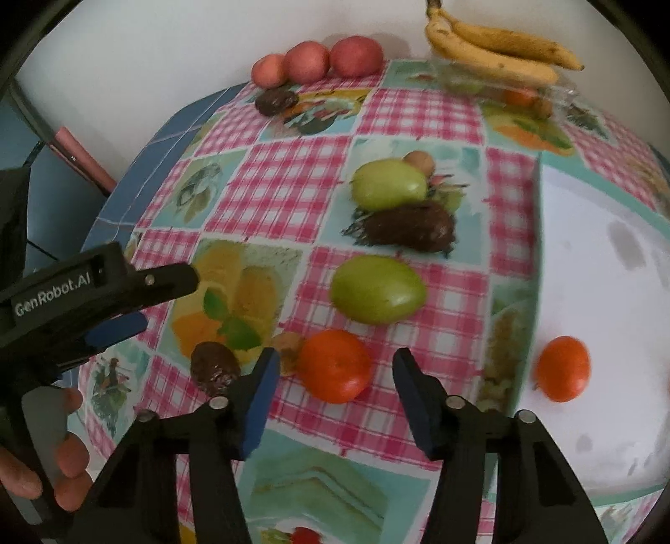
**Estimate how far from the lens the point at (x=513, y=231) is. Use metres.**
0.147 metres

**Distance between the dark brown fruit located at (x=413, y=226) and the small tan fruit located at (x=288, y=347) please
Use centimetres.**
9.8 centimetres

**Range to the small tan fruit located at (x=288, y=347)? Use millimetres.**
138 millimetres

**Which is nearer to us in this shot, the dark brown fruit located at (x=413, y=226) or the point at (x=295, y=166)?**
the dark brown fruit located at (x=413, y=226)

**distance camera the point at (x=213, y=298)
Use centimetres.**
19.2 centimetres

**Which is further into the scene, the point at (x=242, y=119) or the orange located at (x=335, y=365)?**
the point at (x=242, y=119)

